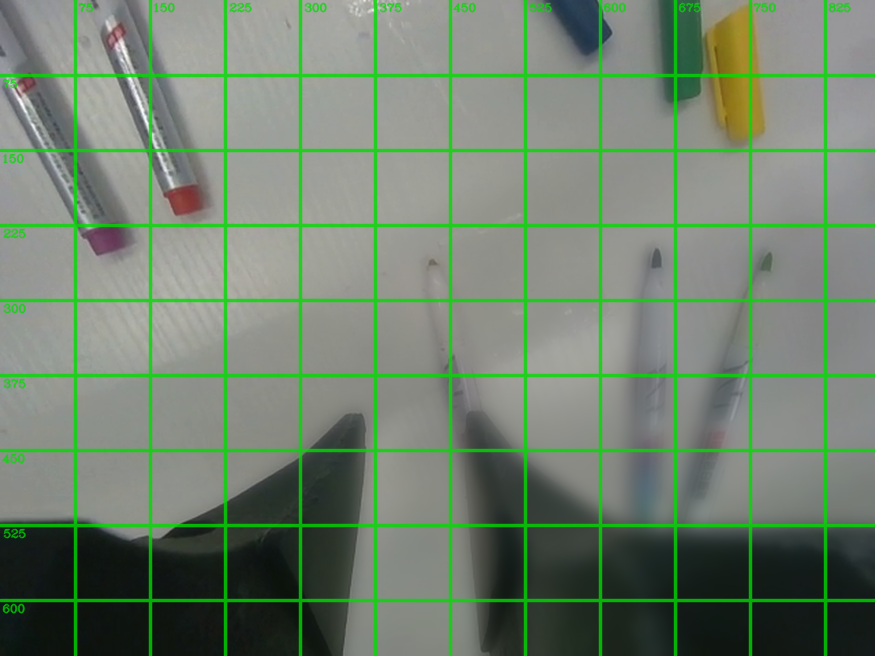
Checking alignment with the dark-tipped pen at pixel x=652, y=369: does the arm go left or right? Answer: Right!
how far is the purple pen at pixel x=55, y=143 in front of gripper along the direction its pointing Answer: Approximately 6.8 cm.
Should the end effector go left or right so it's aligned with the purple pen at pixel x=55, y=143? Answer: Left!
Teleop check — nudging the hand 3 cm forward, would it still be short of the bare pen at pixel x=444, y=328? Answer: yes
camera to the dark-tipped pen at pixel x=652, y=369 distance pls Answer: It's 19.7 cm away.
